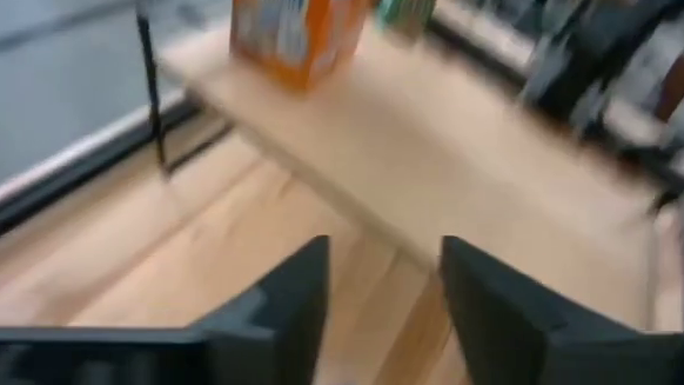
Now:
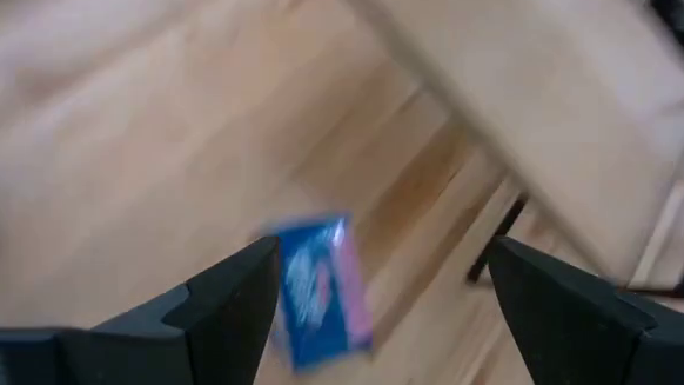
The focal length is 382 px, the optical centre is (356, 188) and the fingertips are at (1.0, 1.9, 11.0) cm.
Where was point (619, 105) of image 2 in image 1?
[571, 234]
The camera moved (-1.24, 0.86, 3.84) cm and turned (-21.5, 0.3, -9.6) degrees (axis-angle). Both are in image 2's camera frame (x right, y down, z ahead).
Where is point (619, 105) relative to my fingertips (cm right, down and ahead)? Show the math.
Same point in image 1: (571, 234)
Lens distortion: small
With the camera's turn undone = (571, 234) rotated by (21.5, -0.3, 9.6) degrees = (572, 125)
Shift in x = 572 - 619 = -47 px
Pixels from centre = 572 - 356 = 216 px
Depth = (focal length × move right - pixels from centre × move ahead) / shift = (382 × (-1.24) - 216 × 3.84) / (-47) = (-473.68 - 829.44) / (-47) = -1303.12 / (-47) = 27.7 cm
Right of the camera ≈ 19.4 cm
Down from the camera ≈ -6.1 cm
Offset = (right, down, depth) - fingertips = (19.4, -6.1, 27.7) - (1.0, 1.9, 11.0) = (18.4, -8.0, 16.7) cm
Would the fingertips close on that exact spot? no
